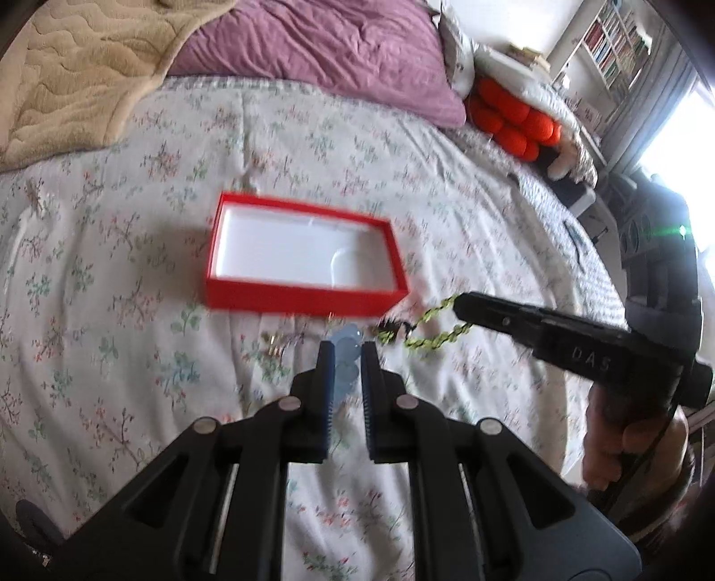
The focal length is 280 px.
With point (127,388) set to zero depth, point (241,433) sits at -9 cm.
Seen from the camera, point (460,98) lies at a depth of 71 cm.
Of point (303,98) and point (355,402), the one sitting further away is point (303,98).
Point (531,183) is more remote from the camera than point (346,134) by 18 cm.
